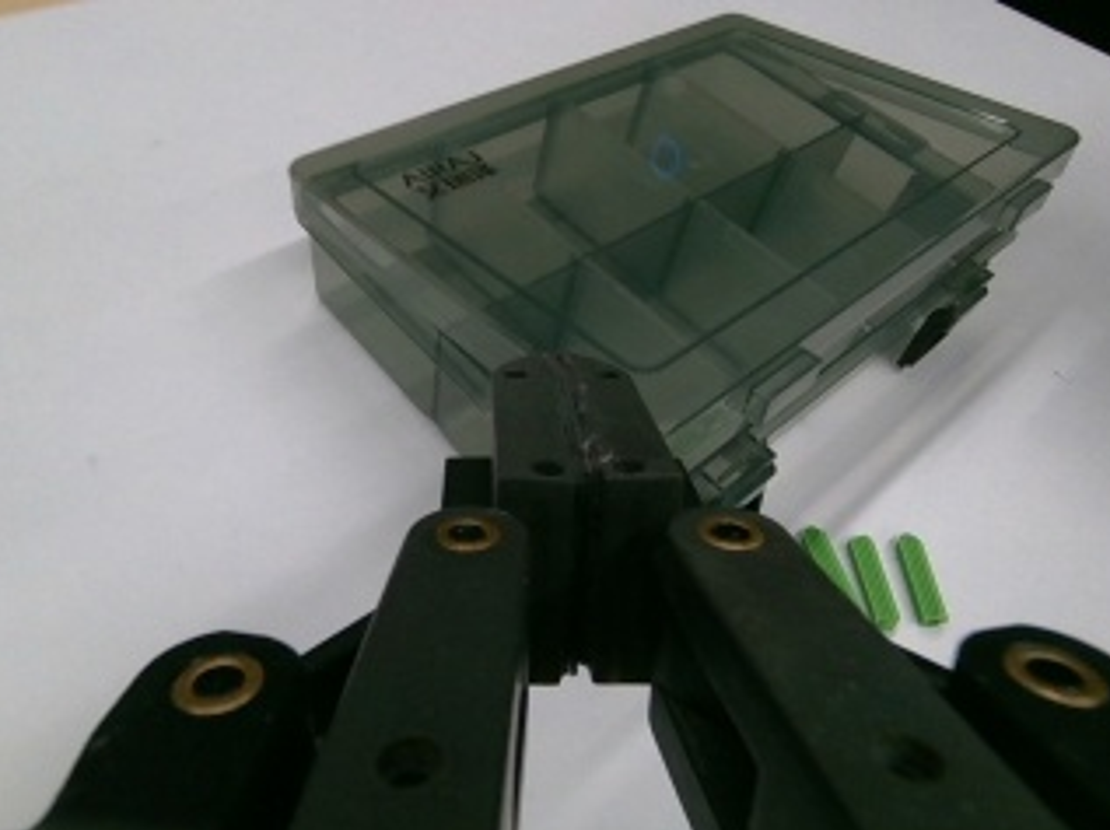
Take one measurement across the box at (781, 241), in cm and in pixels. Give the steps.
True size ≈ 21.4 cm
Opposite edges: (385, 373), (1076, 143)
Apparent size = sqrt((1076 - 385)^2 + (373 - 143)^2) = 728 px
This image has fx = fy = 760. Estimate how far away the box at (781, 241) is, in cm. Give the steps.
Distance from the camera = focal length * true size / apparent size = 760 * 21.4 / 728 = 22.3 cm
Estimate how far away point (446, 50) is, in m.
0.341
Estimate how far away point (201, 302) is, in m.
0.235
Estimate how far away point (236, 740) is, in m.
0.055
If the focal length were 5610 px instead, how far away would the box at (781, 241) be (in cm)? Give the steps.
Distance from the camera = focal length * true size / apparent size = 5610 * 21.4 / 728 = 164.9 cm
